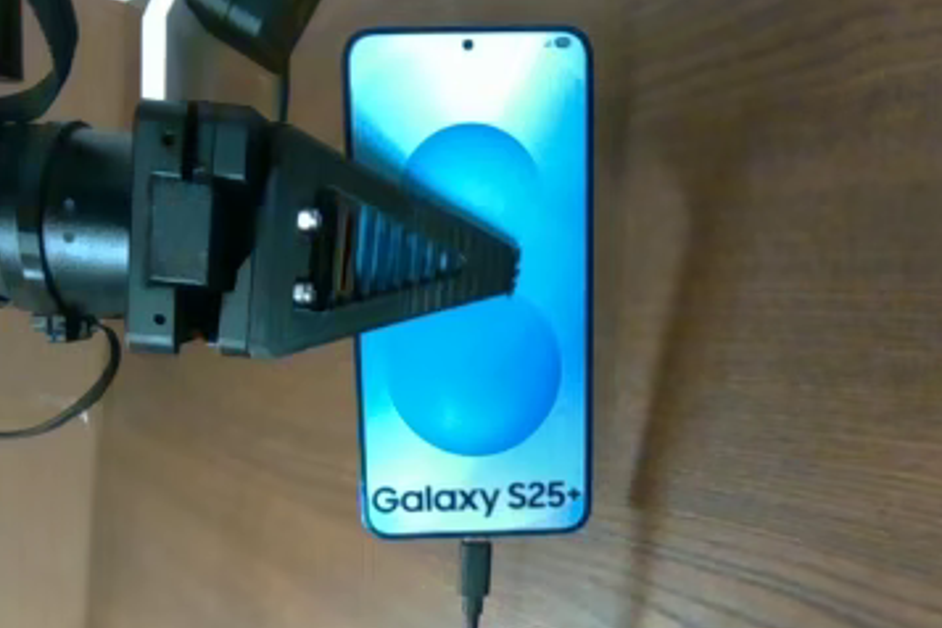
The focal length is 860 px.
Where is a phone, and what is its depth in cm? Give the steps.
Pixel: (465, 96)
Opposite edges: (466, 31), (475, 535)
Size in the image = √((475 − 466)² + (535 − 31)²) = 504 px
Real size ≈ 15.6 cm
Distance from the camera = focal length × real size ÷ size in the image = 860 × 15.6 ÷ 504 = 26.6 cm
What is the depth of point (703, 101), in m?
0.271
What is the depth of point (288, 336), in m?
0.248
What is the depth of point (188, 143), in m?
0.225
